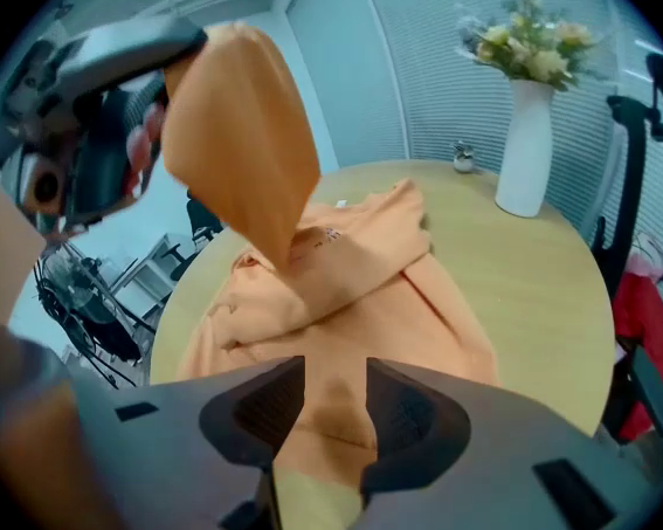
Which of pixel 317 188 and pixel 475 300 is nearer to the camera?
pixel 475 300

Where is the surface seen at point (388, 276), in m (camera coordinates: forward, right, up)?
(0.211, 0.071, -0.014)

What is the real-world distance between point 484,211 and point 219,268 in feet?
1.948

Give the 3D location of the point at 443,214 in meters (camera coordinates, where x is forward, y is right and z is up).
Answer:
(0.292, 0.210, 0.096)

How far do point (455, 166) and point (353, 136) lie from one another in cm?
138.9

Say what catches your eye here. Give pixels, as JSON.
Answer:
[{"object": "vase", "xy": [526, 145]}]

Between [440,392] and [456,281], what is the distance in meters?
0.174

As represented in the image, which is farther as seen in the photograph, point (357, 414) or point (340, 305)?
point (340, 305)

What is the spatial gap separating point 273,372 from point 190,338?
281mm

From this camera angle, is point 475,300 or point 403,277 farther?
point 403,277

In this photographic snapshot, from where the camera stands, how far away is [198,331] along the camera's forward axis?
249mm

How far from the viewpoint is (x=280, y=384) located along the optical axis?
82mm

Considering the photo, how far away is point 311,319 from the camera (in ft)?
0.658

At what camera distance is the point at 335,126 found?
1593 mm

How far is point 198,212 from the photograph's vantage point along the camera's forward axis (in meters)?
1.544

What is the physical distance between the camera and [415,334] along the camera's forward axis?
6.30 inches

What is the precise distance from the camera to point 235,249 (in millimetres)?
441

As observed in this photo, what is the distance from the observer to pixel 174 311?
32.7 cm
